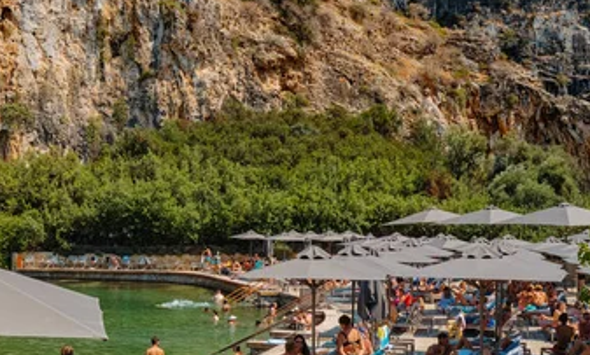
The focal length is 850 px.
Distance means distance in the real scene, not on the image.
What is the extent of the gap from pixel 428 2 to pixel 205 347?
47148 mm

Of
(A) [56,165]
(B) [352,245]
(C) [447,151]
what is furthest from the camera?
(C) [447,151]

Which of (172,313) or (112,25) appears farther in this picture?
(112,25)

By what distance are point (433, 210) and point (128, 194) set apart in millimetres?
17240

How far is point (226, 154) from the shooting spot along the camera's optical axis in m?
46.1

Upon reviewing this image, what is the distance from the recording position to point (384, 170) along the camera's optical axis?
43.5 m

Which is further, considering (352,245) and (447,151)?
(447,151)

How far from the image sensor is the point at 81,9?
49264mm

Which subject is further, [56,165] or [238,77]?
[238,77]

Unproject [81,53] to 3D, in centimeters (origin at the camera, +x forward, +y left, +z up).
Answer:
(4870, 1242, 724)

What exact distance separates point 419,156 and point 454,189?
401 centimetres

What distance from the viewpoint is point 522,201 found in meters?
43.0

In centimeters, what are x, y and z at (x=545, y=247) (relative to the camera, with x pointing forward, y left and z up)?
(1850, -531, -151)

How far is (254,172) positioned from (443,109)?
17.0m

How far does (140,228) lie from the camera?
38.8 m

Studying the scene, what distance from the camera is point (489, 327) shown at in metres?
16.7

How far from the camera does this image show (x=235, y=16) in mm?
53128

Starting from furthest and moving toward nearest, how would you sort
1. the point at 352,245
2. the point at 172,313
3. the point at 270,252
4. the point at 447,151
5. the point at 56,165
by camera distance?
the point at 447,151 > the point at 56,165 > the point at 270,252 > the point at 172,313 > the point at 352,245

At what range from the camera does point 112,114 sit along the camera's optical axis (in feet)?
160

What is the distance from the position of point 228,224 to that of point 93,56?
54.5ft

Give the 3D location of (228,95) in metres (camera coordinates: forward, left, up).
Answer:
(51.65, 4.07, 5.01)

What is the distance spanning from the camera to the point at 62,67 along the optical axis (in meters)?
47.9

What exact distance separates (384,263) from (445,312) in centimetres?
868
